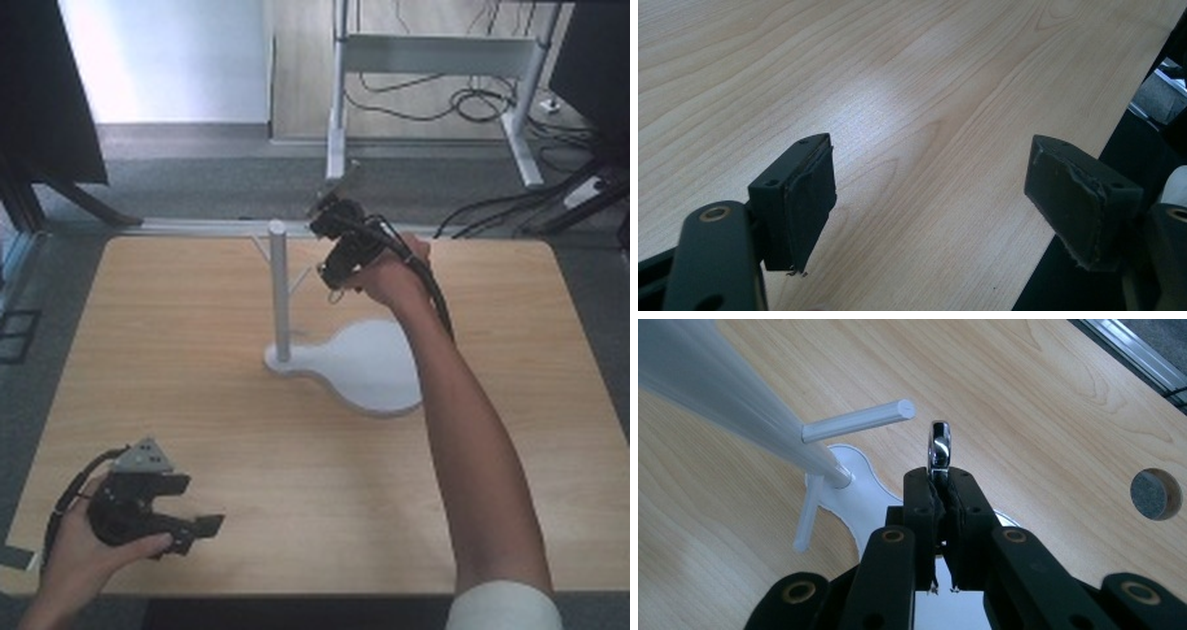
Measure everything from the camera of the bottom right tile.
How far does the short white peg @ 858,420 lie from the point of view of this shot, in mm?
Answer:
103
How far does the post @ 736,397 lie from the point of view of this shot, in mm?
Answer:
73
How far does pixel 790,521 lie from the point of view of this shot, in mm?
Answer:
247
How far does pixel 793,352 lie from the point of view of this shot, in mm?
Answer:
271
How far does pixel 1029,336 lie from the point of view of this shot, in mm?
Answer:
283
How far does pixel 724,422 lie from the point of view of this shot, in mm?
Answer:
80
